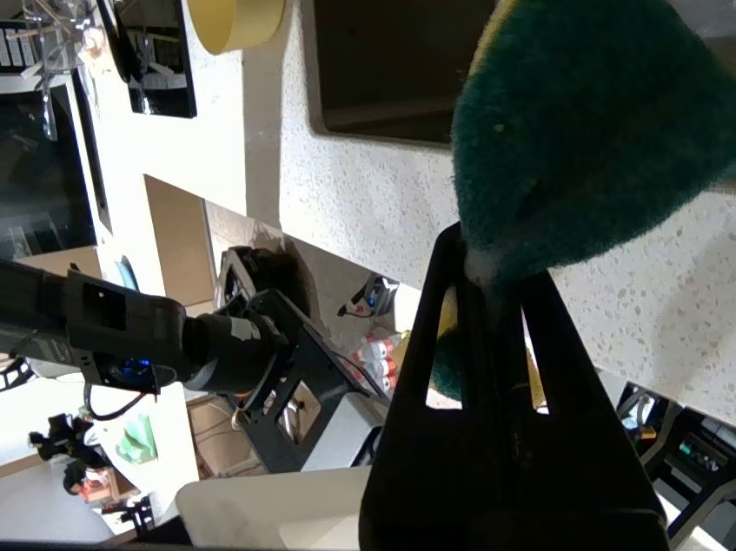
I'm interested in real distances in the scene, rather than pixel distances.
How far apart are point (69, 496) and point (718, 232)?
550.4cm

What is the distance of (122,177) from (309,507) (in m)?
1.079

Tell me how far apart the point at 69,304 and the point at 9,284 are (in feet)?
0.154

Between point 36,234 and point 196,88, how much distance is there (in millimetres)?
835

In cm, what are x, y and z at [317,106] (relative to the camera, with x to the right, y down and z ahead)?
(-4.1, -14.6, 48.4)

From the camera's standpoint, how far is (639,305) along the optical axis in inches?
9.63

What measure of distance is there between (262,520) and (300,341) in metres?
0.320

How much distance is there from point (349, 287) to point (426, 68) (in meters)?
1.763

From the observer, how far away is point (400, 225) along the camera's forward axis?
0.398 metres

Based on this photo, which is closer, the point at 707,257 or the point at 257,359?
the point at 707,257

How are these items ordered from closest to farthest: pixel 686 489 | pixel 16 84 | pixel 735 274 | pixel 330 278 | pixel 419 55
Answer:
pixel 735 274, pixel 419 55, pixel 686 489, pixel 16 84, pixel 330 278

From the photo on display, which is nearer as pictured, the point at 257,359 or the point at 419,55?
the point at 419,55

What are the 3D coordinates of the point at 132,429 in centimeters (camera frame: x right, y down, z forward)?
(-62.5, 41.6, 157.8)

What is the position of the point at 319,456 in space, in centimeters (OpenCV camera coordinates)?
(-4.7, 18.6, 58.2)

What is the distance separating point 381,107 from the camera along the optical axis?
0.509 m

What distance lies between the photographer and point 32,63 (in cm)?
115.9

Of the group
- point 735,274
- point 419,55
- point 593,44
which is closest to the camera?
point 593,44

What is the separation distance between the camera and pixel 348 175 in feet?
1.462

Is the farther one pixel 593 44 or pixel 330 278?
pixel 330 278

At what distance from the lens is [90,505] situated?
468.1cm

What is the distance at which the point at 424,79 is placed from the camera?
52.3 cm

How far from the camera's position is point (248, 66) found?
0.565m

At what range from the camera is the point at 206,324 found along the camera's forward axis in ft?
2.028
